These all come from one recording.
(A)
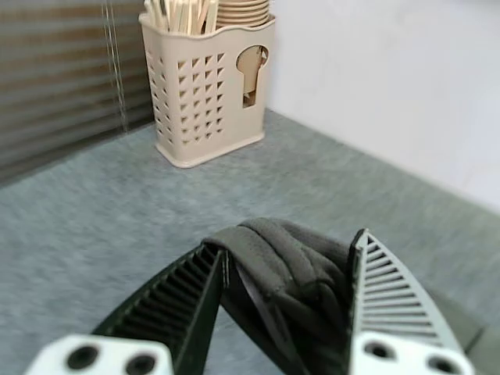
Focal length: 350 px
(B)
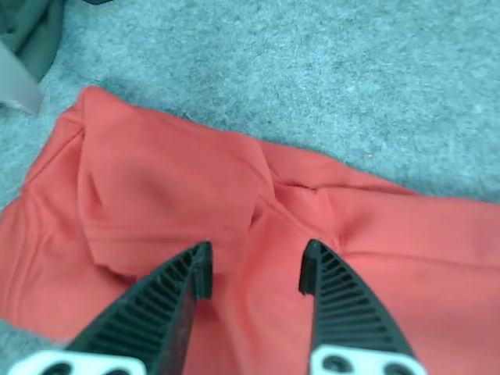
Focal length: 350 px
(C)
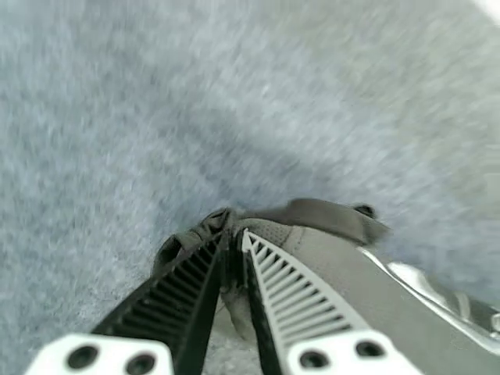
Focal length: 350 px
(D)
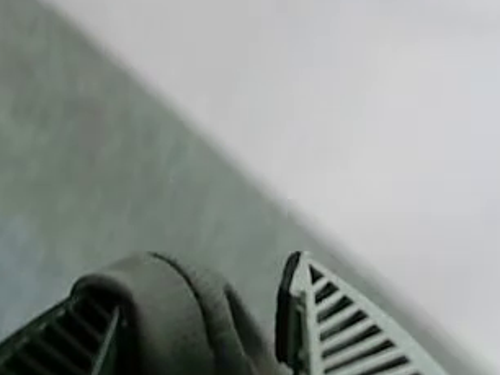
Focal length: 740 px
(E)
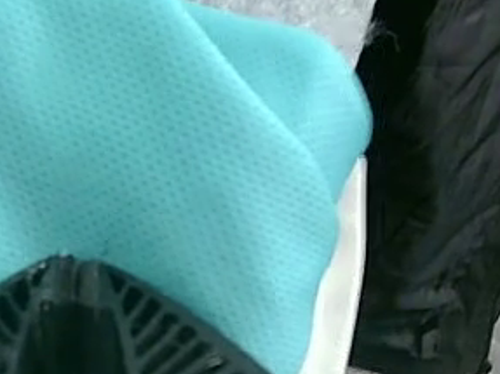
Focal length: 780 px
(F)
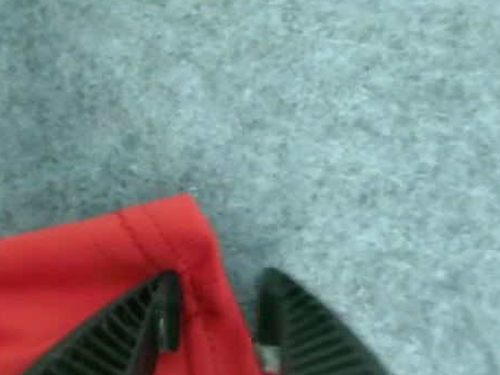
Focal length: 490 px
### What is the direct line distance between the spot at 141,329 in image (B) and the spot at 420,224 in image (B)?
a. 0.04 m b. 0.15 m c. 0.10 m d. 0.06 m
b.

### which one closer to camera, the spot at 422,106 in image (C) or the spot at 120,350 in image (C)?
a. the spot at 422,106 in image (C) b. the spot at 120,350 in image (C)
b.

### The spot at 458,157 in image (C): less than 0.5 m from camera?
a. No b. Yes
b.

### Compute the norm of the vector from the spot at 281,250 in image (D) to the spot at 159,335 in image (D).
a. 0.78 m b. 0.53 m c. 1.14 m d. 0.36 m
d.

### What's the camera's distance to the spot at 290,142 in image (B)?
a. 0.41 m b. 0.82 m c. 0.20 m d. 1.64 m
c.

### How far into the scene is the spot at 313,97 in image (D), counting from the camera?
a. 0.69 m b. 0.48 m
b.

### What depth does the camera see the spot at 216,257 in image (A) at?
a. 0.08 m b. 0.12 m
b.

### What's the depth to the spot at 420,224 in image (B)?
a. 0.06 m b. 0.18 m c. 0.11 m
b.

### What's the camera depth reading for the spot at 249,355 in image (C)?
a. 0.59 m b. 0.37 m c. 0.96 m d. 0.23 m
d.

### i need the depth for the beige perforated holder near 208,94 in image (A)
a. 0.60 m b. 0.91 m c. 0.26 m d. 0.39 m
d.

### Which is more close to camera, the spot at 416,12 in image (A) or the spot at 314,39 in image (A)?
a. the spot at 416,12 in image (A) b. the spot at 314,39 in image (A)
a.

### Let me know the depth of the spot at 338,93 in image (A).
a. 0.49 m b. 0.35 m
a.

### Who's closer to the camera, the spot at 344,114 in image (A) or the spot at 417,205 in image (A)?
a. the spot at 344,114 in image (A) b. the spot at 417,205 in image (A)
b.

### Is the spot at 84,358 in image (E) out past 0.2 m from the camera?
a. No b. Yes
a.

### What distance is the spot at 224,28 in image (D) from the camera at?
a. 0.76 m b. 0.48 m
b.

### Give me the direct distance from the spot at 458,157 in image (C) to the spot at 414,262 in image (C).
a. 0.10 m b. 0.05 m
a.

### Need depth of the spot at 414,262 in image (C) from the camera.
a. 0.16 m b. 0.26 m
b.

